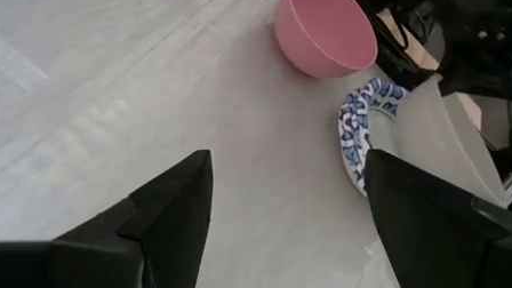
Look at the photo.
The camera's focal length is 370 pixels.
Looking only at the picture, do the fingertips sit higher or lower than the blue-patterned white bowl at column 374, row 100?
lower
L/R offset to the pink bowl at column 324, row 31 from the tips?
right: 3.4 in
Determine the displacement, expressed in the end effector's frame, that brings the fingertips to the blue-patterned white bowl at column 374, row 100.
right: 5.6 in, down: 4.0 in and forward: 14.0 in
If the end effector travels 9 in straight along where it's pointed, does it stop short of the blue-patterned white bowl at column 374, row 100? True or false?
true
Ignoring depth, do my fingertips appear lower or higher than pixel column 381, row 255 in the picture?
higher
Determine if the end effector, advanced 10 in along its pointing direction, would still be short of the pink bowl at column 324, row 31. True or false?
true
